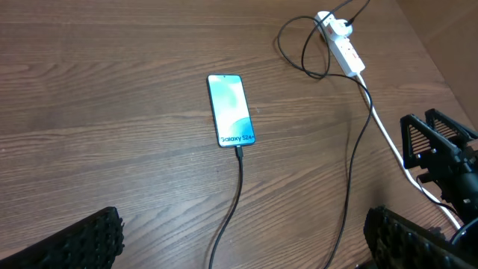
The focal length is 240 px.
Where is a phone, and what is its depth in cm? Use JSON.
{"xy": [234, 130], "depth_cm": 47.6}
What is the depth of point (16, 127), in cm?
36.2
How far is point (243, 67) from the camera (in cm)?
55.1
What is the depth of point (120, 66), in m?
0.45
